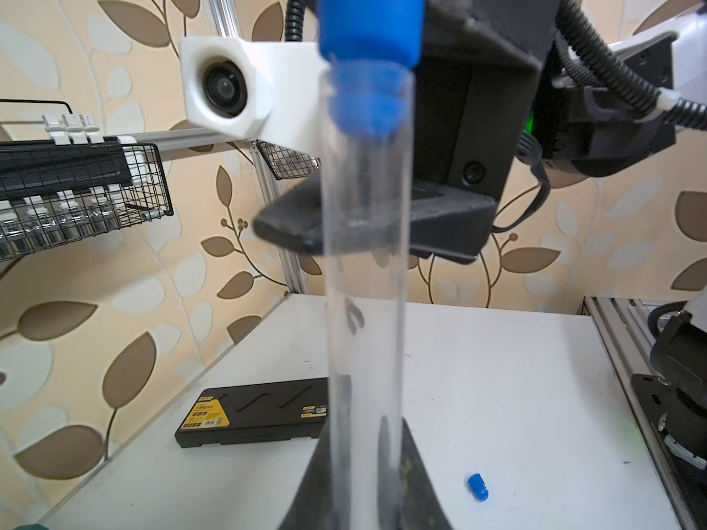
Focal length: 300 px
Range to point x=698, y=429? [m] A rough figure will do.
It's 0.29 meters away.
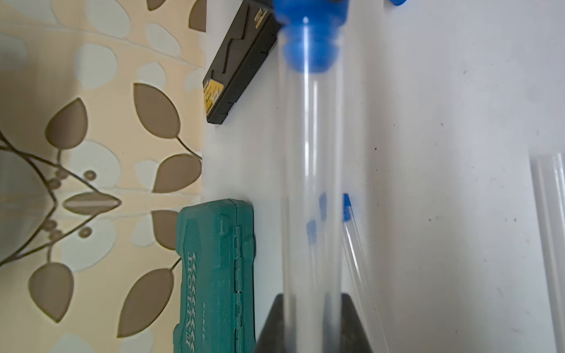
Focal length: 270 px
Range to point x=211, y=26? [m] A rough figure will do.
It's 0.56 meters away.
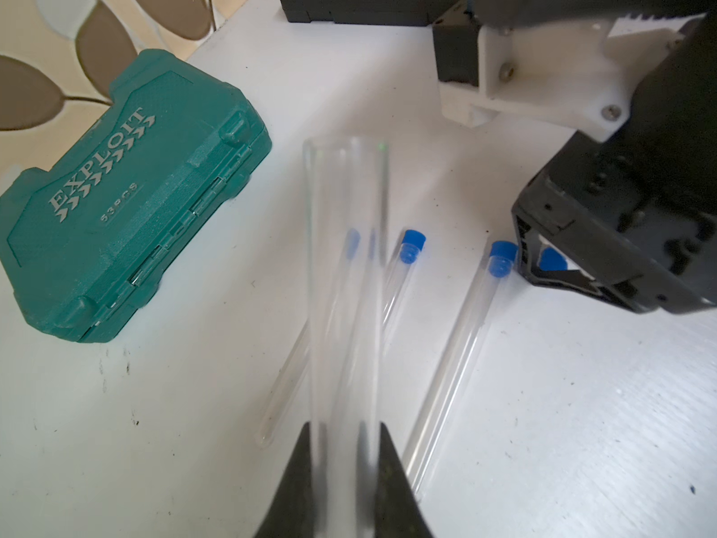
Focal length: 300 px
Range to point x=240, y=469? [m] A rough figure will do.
It's 0.20 meters away.
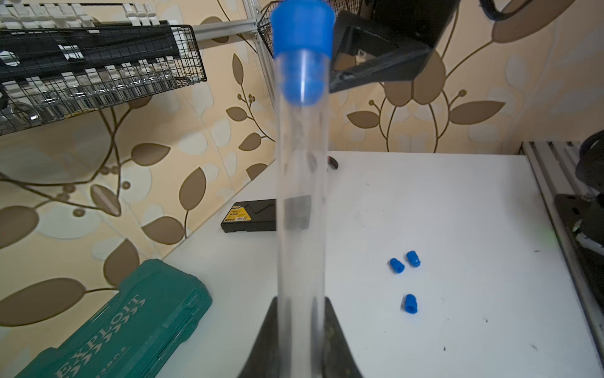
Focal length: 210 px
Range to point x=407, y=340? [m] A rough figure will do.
It's 0.27 meters away.
